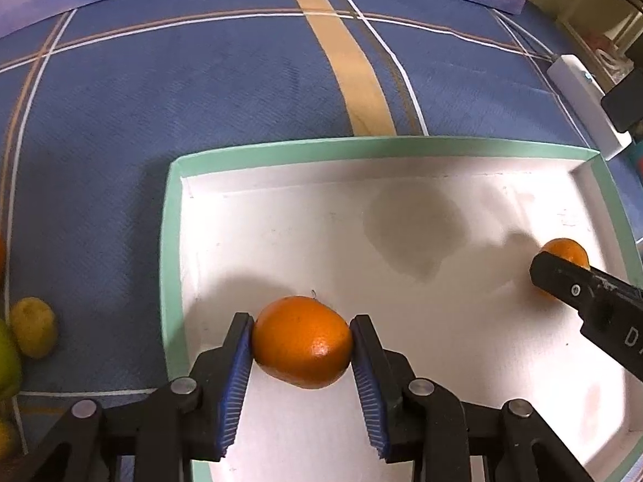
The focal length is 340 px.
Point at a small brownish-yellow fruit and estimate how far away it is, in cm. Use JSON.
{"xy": [33, 326], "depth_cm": 10.5}
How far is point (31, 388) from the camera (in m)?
0.107
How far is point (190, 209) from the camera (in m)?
0.142
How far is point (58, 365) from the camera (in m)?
0.114
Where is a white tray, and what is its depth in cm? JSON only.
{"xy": [402, 146], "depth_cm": 14.8}
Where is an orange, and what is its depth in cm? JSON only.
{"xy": [301, 341], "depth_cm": 10.1}
